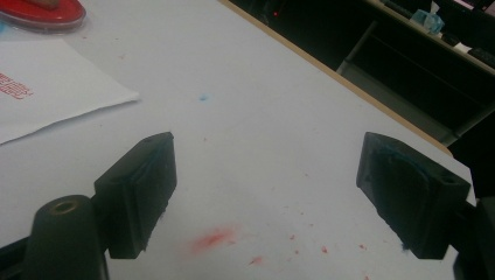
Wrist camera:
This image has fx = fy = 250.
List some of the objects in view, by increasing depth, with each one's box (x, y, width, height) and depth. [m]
1. white paper napkin: [0, 40, 139, 104], 0.201 m
2. red plastic container: [0, 0, 85, 34], 0.253 m

